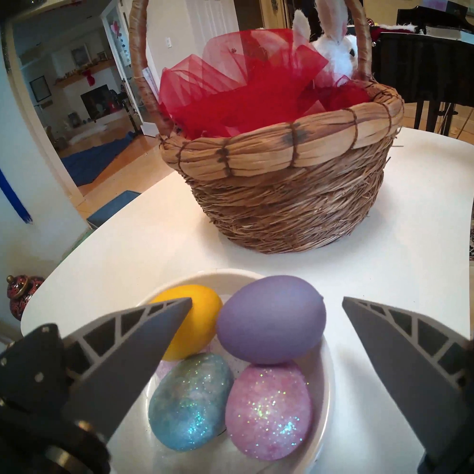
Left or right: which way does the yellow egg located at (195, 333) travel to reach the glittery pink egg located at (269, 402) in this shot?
Right
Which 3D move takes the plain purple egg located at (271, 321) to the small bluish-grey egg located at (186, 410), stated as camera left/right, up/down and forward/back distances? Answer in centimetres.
4.0 centimeters to the left; 4.6 centimeters down; 0.3 centimeters forward
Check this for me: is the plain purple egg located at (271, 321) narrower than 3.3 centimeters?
No
